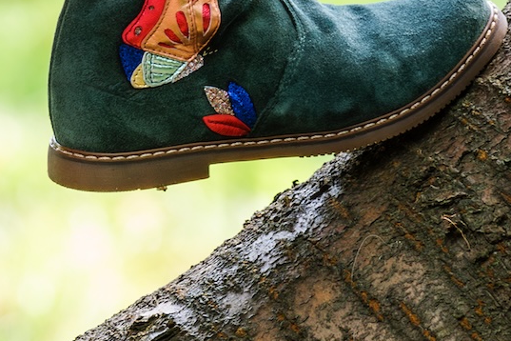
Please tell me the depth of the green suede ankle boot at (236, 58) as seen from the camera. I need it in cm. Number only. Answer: 108.5
